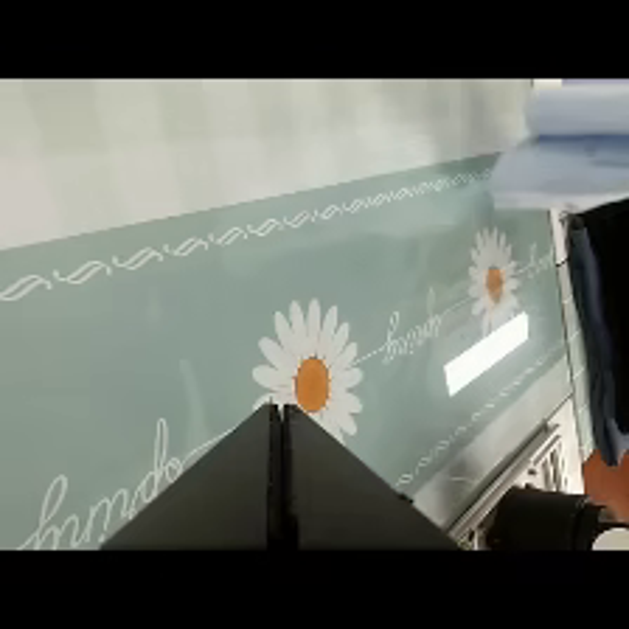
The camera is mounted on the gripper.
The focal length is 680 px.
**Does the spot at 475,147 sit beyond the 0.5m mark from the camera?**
Yes

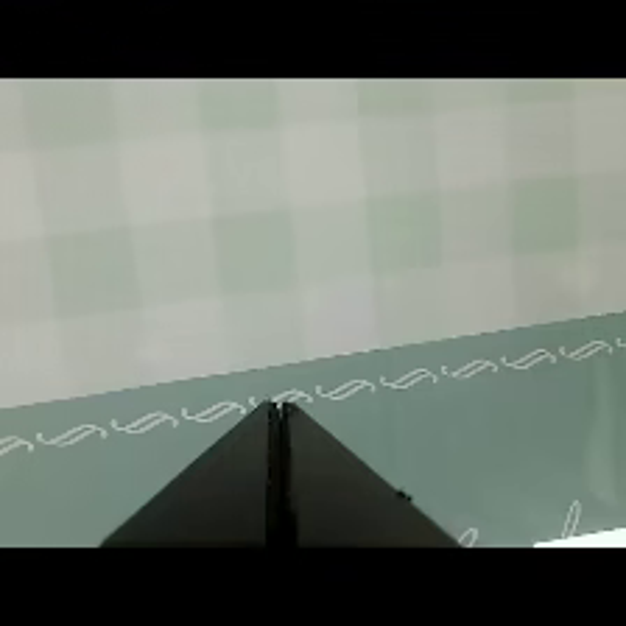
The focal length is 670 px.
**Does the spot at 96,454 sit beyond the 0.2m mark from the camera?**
Yes

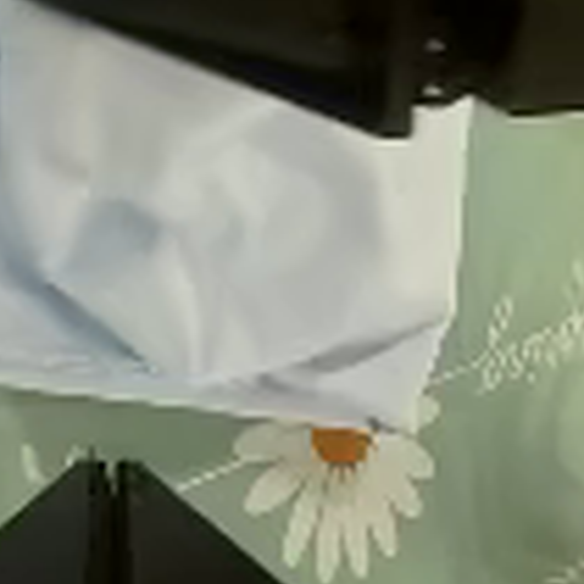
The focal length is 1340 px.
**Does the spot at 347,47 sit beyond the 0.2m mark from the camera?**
Yes

